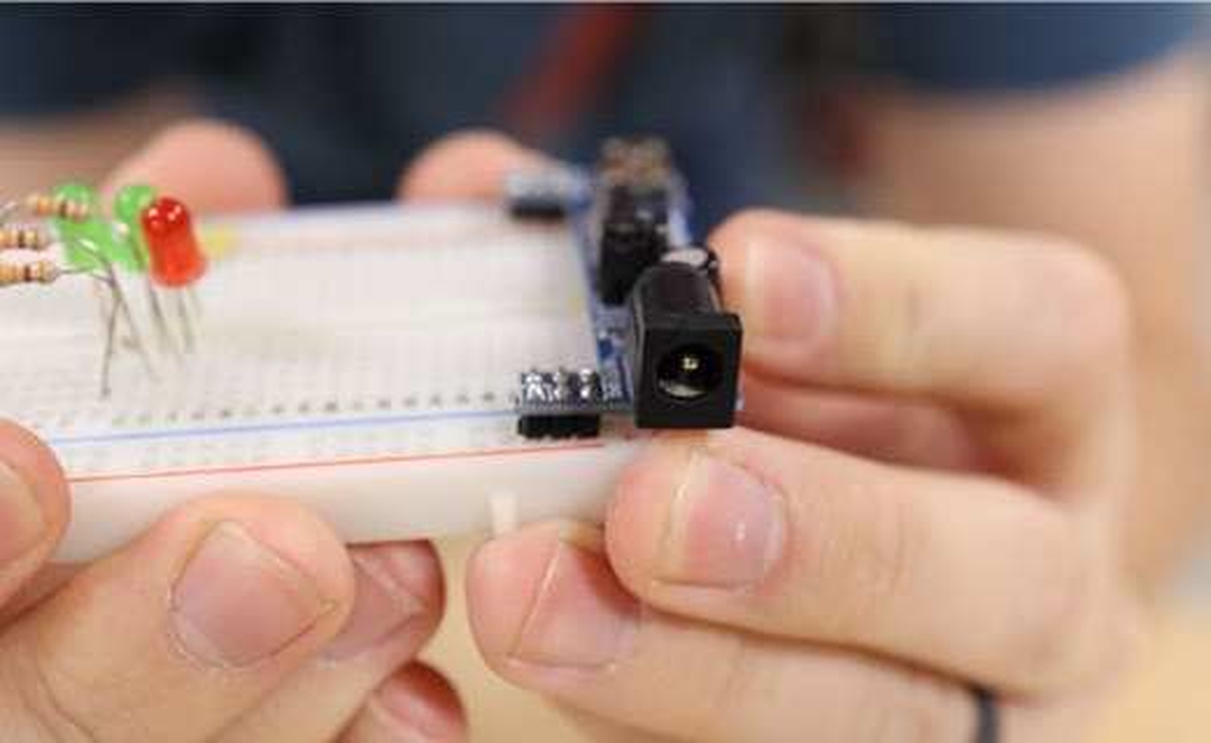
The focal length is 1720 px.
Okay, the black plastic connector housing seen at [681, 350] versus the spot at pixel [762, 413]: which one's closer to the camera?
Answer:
The black plastic connector housing seen at [681, 350]
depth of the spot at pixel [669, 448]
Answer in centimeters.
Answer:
15.1 centimeters
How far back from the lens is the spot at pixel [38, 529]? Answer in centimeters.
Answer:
14.3 centimeters
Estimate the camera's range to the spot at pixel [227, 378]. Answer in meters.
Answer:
0.163 meters
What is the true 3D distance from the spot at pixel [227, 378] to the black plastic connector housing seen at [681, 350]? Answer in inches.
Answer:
1.8 inches
